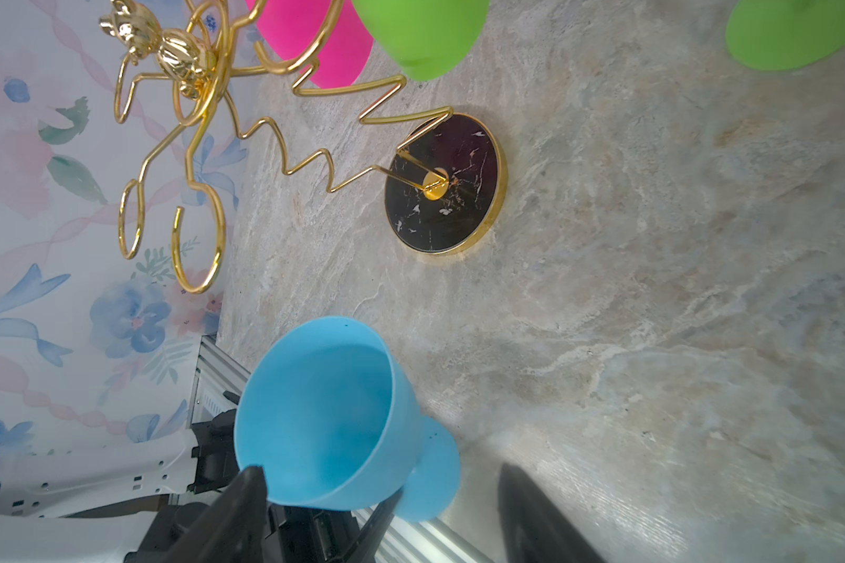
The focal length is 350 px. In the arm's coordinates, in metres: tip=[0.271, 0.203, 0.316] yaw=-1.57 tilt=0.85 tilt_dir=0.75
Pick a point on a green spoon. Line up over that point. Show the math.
Green spoon: at (801, 13)
Spot straight below the gripper: (575, 370)
Gap right in the picture ≈ 0.161 m
Gap up in the picture ≈ 0.246 m
Picture right, in the arm's axes = (cos(yaw), sin(yaw)) = (cos(-1.57), sin(-1.57)) = (0.001, -1.000)
Picture up, in the arm's axes = (-sin(yaw), cos(yaw)) = (1.000, 0.001)
Move = gap right × picture right + gap up × picture up = 0.161 × (0.001, -1.000) + 0.246 × (1.000, 0.001) = (0.246, -0.161) m
Goal = tip + move = (0.271, 0.203) + (0.246, -0.161) = (0.517, 0.042) m
Distance to move = √(0.246² + (-0.161)²) = 0.294 m
Lined up before the move (within 0.02 m)? 0.294 ≥ 0.02, so no
